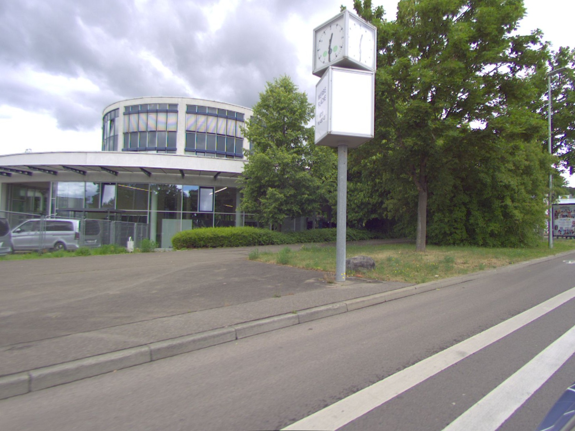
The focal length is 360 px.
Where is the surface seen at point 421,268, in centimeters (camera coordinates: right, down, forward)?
(322, 124, 857)

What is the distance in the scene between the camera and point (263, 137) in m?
19.0

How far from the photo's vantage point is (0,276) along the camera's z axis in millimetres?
8085

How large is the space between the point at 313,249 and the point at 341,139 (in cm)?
663

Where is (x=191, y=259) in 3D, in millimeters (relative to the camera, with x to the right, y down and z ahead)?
(-3000, 1335, 11248)

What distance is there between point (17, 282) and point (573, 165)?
24944 millimetres

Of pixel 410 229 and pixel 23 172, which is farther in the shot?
pixel 23 172

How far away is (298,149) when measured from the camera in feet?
65.7

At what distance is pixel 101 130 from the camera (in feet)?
128

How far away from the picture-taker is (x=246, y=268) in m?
9.10

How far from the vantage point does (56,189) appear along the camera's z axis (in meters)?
23.9

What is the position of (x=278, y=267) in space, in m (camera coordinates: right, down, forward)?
(-0.23, 1.30, 9.41)

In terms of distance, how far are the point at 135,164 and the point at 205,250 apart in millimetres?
12374

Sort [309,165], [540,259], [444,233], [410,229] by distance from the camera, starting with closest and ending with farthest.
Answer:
[540,259] → [444,233] → [410,229] → [309,165]

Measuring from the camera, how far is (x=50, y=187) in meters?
23.9

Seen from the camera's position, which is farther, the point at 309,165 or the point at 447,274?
the point at 309,165

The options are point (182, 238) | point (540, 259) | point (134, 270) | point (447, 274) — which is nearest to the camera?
point (447, 274)

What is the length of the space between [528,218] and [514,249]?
304 cm

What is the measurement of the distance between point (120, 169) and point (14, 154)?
8.66 meters

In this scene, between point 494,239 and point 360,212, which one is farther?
point 360,212

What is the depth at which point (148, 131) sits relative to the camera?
3361 cm

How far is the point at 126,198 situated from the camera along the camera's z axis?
3517 cm

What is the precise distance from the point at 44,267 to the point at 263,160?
433 inches
